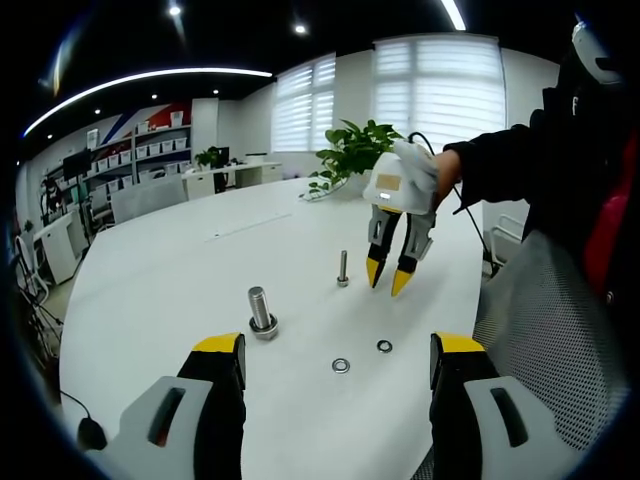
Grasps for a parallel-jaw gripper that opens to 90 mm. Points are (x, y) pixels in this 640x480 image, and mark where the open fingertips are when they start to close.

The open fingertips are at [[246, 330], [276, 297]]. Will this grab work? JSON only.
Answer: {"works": true}

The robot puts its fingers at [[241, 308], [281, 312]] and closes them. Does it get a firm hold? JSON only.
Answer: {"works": true}

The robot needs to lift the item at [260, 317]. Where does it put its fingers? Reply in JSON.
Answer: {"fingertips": [[242, 316], [278, 310]]}

